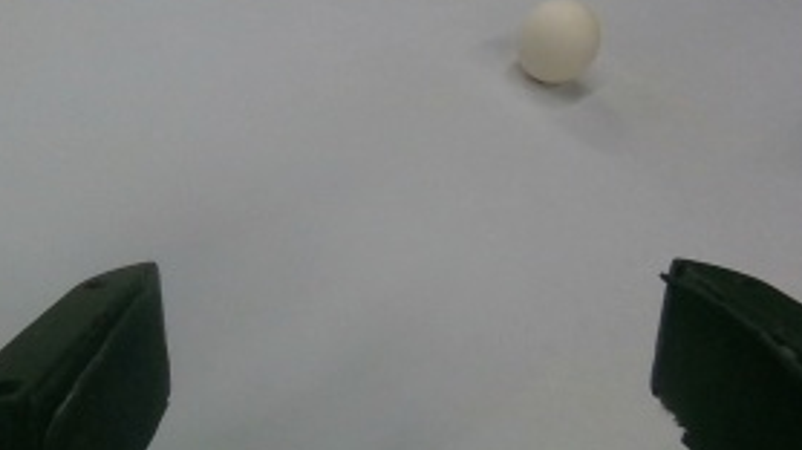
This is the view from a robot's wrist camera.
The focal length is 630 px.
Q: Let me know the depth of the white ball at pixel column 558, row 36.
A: 11.5 in.
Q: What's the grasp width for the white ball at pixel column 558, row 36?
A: 1.4 in.
